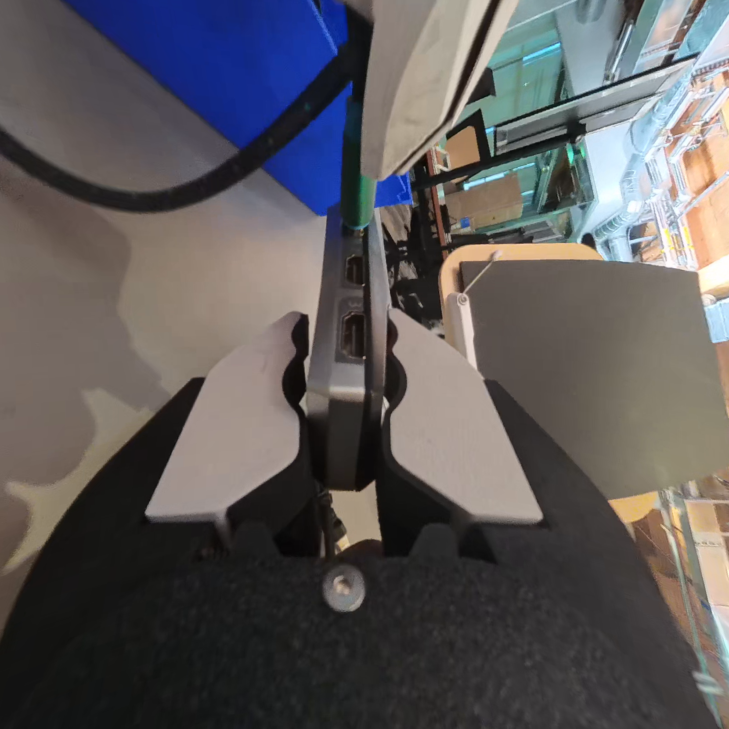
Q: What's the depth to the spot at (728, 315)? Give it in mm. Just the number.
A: 2938
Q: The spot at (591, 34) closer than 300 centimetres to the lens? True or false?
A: False
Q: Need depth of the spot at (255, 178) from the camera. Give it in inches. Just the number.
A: 10.7
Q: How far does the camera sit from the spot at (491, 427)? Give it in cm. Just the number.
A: 8.2
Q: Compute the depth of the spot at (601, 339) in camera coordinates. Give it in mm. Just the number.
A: 462
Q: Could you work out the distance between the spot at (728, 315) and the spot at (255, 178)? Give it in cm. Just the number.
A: 399.6
